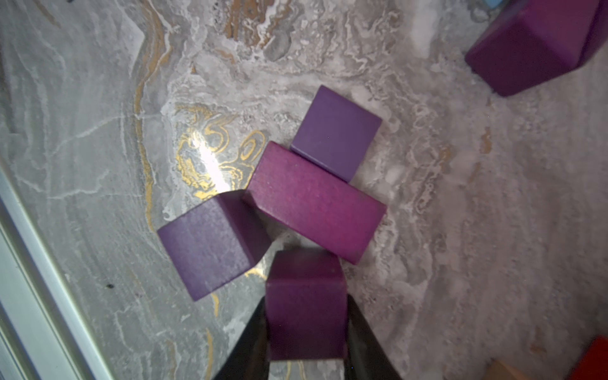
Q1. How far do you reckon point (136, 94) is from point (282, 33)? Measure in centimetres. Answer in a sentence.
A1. The distance separating point (136, 94) and point (282, 33) is roughly 8 centimeters.

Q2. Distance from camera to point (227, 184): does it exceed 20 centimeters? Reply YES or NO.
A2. NO

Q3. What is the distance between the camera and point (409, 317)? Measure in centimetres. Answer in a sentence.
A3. Measured from the camera, point (409, 317) is 11 centimeters away.

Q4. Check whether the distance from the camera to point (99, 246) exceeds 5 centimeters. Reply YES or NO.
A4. YES

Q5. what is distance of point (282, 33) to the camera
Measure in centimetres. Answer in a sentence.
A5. The estimated depth of point (282, 33) from the camera is 11 centimeters.

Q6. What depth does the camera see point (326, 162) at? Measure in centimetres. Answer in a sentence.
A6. The camera is separated from point (326, 162) by 9 centimeters.

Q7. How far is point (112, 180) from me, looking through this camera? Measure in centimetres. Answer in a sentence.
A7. The z-distance from the camera to point (112, 180) is 11 centimeters.

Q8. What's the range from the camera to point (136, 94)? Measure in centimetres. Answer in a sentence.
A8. The range from the camera to point (136, 94) is 11 centimeters.

